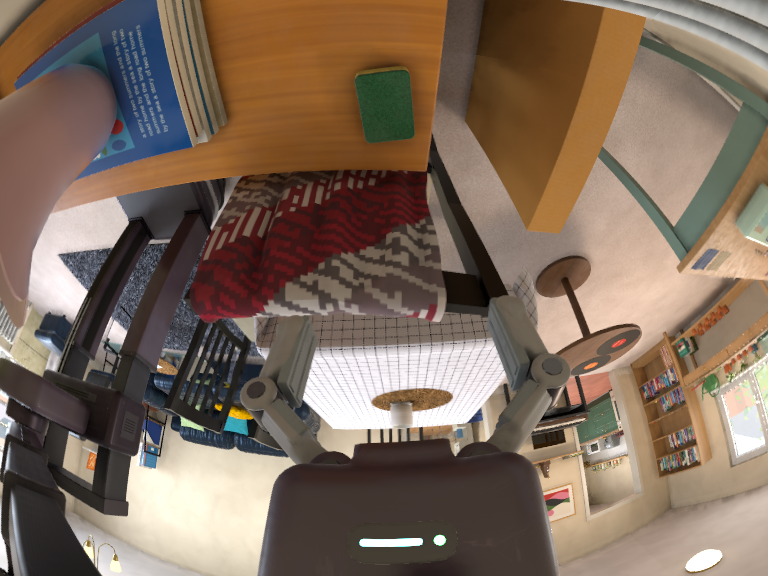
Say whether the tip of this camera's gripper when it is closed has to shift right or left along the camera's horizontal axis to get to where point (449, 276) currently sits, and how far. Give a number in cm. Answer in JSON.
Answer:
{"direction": "right", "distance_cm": 7.9}

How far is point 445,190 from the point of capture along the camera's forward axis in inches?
23.30

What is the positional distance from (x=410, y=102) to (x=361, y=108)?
0.060 m

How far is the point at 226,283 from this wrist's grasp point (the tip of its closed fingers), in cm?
29.7

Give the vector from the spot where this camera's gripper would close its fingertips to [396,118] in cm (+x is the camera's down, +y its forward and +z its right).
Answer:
(-22.3, 21.9, 0.9)

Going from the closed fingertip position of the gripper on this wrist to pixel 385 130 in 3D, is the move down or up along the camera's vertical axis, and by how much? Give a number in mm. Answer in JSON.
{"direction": "up", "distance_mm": 212}

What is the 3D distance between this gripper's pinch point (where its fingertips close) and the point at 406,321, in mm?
893

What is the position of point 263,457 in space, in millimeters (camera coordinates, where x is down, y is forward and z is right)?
(1994, 3016, -1418)

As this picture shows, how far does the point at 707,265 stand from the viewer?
63.7 cm

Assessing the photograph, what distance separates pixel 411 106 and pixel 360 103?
0.062 m

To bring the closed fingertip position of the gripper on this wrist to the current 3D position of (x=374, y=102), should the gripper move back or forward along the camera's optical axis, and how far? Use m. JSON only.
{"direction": "forward", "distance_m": 0.201}

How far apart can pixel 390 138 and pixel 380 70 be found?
91mm

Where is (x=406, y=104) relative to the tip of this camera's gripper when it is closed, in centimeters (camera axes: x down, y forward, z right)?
(-23.5, 20.4, 2.1)

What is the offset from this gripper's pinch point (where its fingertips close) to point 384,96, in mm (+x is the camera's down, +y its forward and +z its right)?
(-241, 195, -6)

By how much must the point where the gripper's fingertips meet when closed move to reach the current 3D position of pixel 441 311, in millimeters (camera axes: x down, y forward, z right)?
(14, 226, 60)

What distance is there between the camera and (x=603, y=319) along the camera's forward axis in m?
2.431

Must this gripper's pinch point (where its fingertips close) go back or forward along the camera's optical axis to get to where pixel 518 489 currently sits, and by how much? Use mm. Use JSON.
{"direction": "back", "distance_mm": 75}

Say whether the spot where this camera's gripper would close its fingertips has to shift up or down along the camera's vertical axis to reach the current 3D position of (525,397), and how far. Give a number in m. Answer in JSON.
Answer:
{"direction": "down", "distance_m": 0.017}

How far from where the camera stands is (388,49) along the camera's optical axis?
290 millimetres

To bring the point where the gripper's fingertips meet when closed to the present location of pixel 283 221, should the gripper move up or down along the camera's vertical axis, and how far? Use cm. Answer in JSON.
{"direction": "up", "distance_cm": 10.6}
